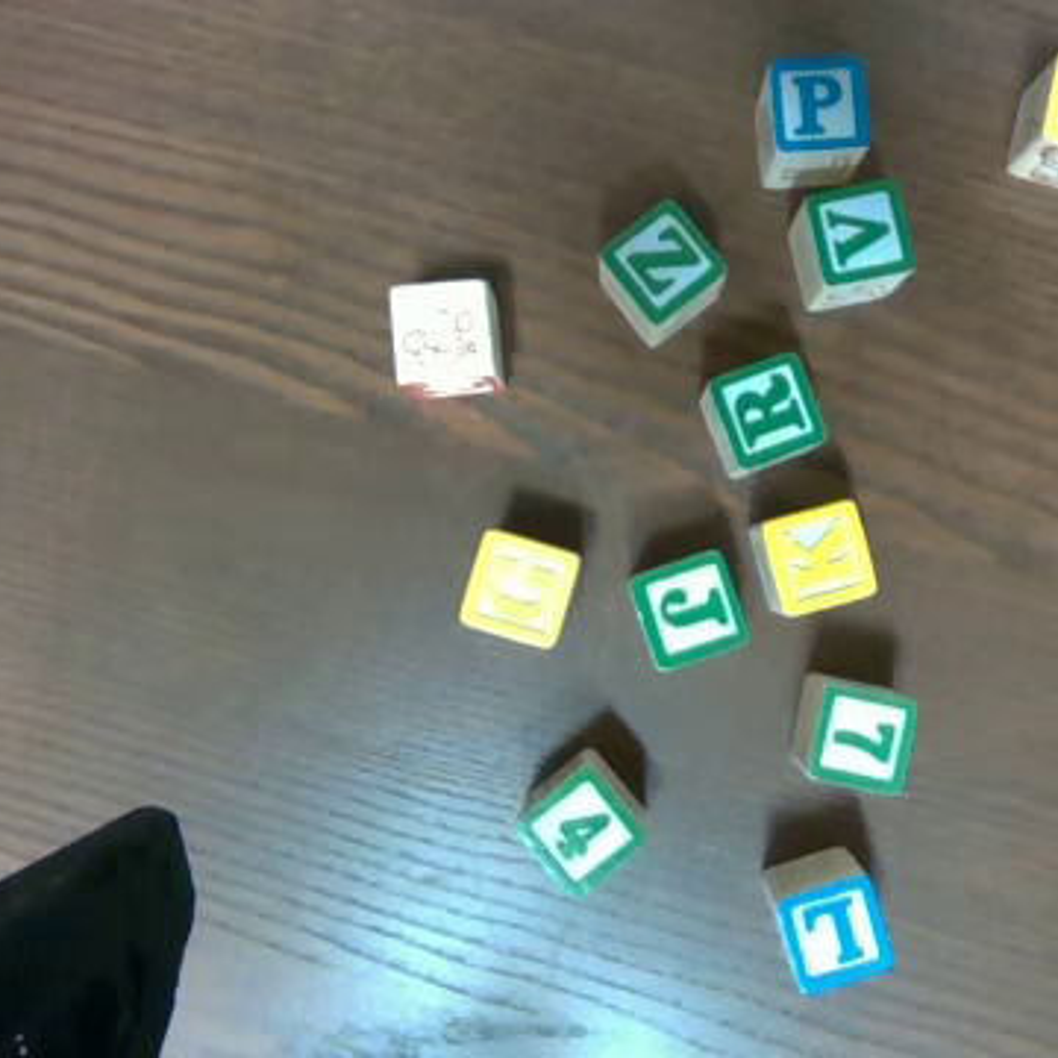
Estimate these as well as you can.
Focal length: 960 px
Operator: The cube @ (821, 891): which way does the wooden block @ (580, 824) have to move to get there, right or left?
Robot: right
Operator: With the gripper camera view in mind, would the wooden block @ (580, 824) be wider than 3 in? True or false?
Robot: false
Operator: Fingers open to 2 in. Is the cube @ (821, 891) too wide for them? True or false?
Robot: false
